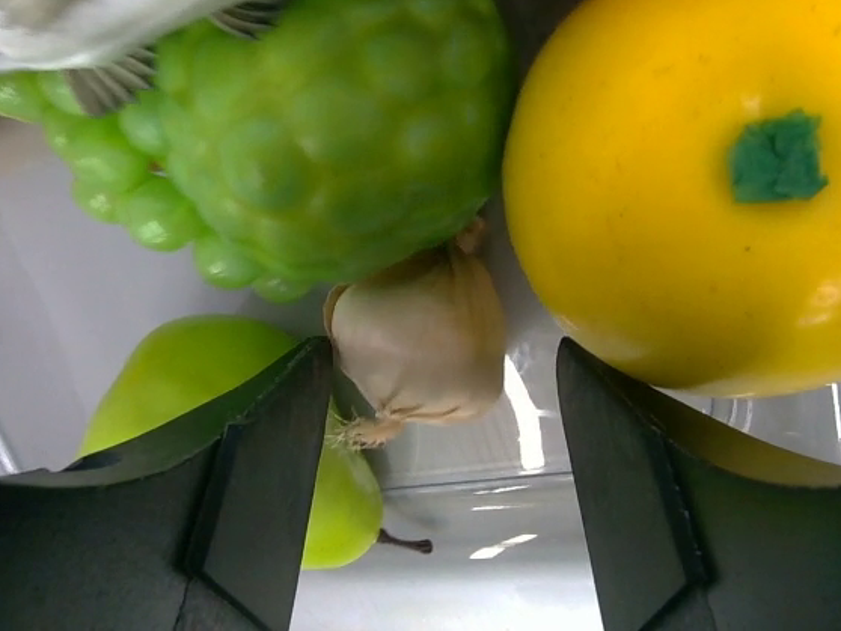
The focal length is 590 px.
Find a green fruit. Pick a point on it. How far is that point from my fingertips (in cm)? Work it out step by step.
Where the fingertips would meet: at (442, 353), depth ~ 14.9 cm
Green fruit: at (330, 148), depth ~ 9.7 cm
Ahead = object depth - fingertip depth = 9.7 - 14.9 = -5.2 cm
Right of the fingertips ~ -1.8 cm
Down from the fingertips ~ -4.0 cm
Straight-line distance = sqrt(ahead**2 + right**2 + down**2) = sqrt((-5.2)**2 + (-1.8)**2 + (-4.0)**2) = 6.8 cm
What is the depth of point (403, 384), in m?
0.133
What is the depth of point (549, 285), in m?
0.100
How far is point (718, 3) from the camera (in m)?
0.078
